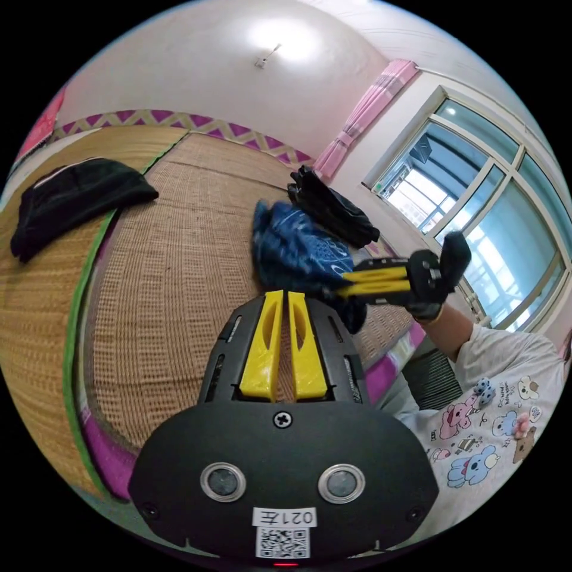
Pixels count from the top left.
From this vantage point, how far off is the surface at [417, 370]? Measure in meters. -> approx. 1.004 m
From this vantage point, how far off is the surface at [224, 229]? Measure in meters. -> approx. 0.349 m
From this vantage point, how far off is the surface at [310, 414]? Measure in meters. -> approx. 0.049 m
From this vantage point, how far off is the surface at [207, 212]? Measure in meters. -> approx. 0.354 m
